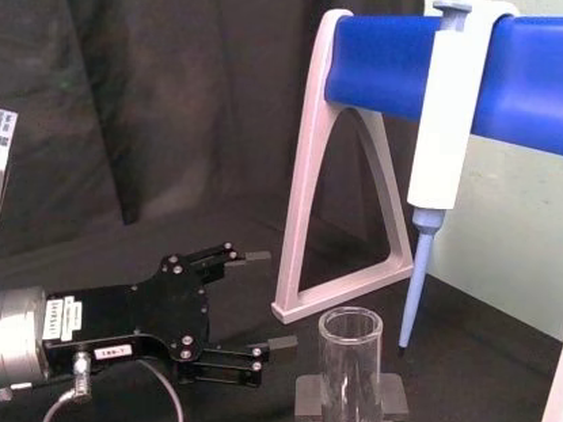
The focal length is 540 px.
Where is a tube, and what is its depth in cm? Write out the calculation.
Location: (350, 331)
Endpoints: (322, 404), (380, 403)
Size in pixels = √((380 - 322)² + (404 - 403)²) = 58 px
True size ≈ 1.6 cm
Distance from the camera = focal length × true size / size in pixels = 540 × 1.6 / 58 = 14.9 cm
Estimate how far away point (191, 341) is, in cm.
31.9
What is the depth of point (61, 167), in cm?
67.6
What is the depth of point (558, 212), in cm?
75.4
